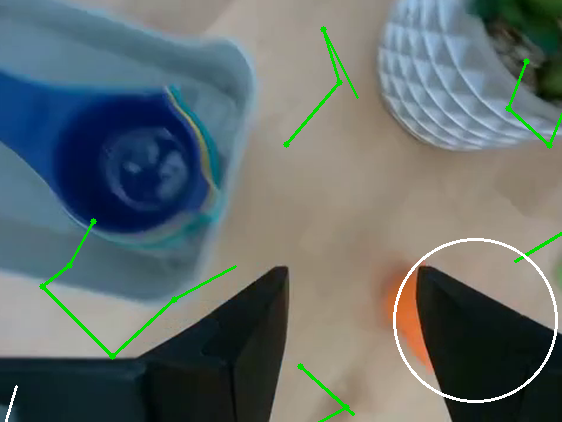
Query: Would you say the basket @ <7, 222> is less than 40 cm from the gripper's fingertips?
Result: Yes
